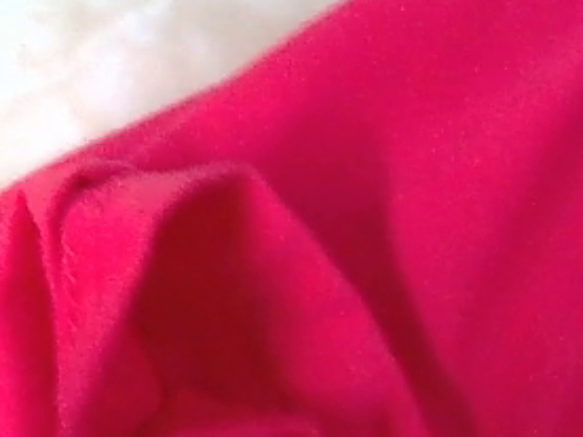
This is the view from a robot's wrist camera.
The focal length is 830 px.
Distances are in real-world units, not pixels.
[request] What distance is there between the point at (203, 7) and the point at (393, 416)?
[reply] 8.4 cm
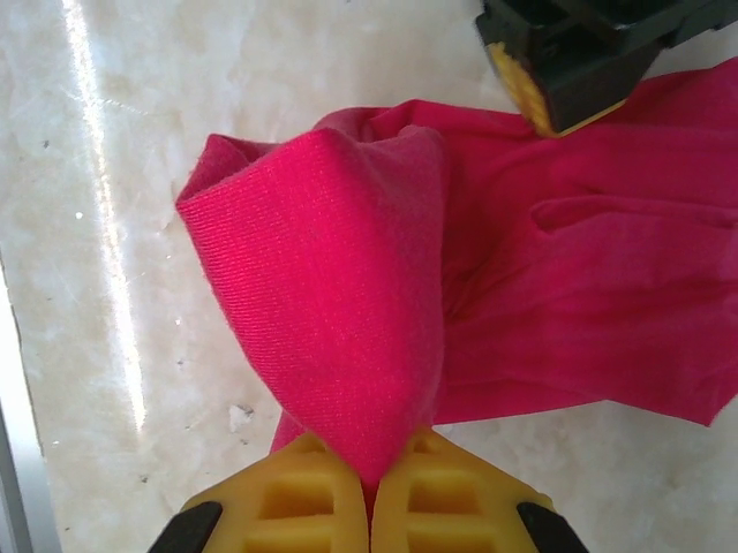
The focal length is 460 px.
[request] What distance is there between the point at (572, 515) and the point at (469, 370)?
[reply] 12.5 cm
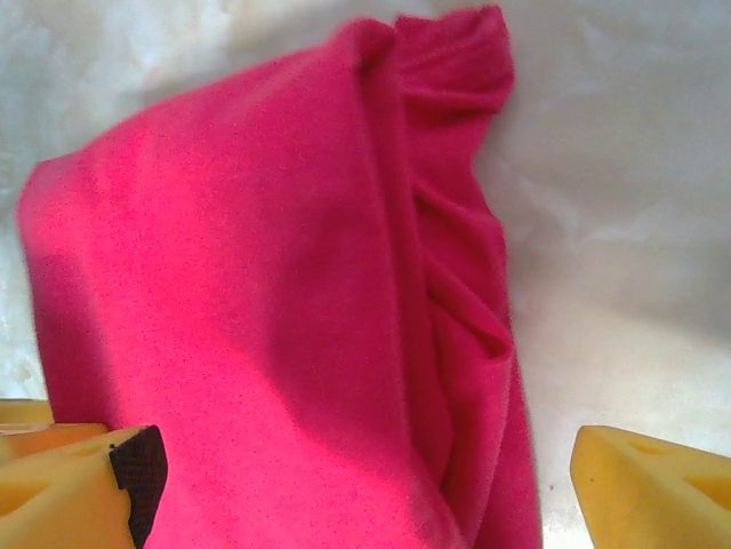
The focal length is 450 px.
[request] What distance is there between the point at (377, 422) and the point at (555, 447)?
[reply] 5.8 cm
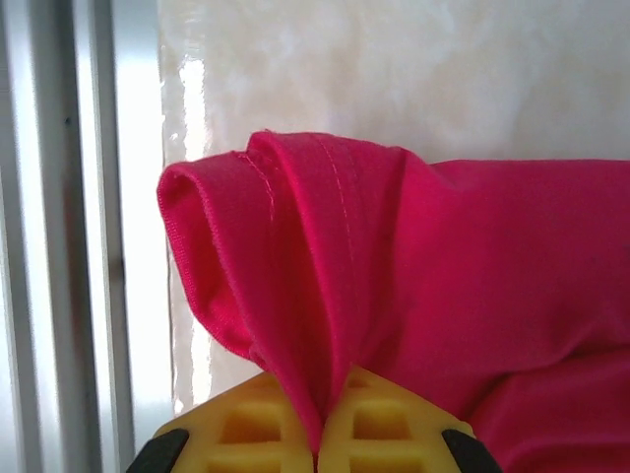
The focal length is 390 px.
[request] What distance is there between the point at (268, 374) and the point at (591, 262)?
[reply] 11.0 cm
